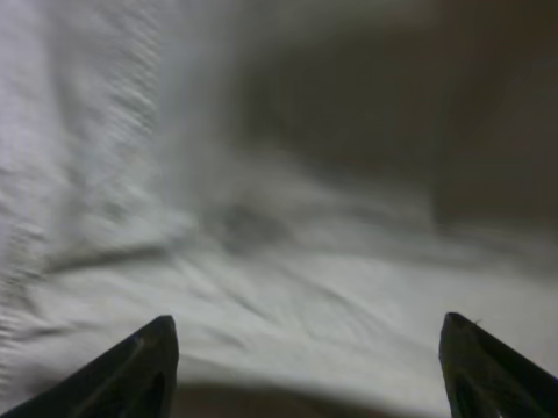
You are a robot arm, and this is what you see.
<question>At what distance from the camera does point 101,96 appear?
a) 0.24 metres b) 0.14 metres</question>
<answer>b</answer>
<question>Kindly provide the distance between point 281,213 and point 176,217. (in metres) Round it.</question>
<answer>0.04 metres</answer>
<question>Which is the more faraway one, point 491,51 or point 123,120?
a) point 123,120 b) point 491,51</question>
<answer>a</answer>
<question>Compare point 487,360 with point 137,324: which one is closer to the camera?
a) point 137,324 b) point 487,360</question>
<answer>b</answer>
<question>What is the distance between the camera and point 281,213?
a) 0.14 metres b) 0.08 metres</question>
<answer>a</answer>
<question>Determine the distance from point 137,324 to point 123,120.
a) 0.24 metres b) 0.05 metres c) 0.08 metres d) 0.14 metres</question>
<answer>c</answer>
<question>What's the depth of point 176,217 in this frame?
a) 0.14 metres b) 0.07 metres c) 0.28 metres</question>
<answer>a</answer>
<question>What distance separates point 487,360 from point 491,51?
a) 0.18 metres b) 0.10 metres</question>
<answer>b</answer>
